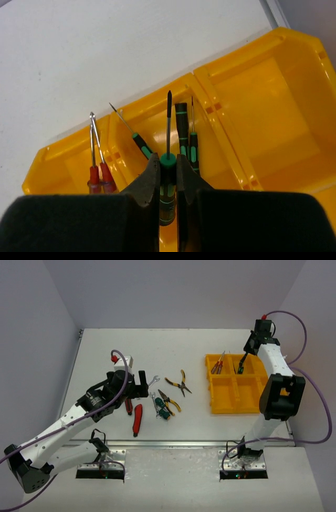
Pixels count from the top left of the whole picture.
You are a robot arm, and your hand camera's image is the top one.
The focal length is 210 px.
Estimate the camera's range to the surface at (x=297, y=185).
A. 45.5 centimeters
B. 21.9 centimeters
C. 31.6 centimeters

B.

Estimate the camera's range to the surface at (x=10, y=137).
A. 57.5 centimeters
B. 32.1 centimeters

B.

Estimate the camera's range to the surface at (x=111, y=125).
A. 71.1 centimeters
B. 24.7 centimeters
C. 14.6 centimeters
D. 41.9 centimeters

B.

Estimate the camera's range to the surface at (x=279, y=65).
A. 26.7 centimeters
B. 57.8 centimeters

A.

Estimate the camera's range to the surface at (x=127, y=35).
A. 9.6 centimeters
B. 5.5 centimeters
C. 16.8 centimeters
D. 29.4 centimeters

D.

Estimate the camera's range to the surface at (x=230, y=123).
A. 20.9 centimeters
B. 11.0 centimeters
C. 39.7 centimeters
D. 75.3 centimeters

A.

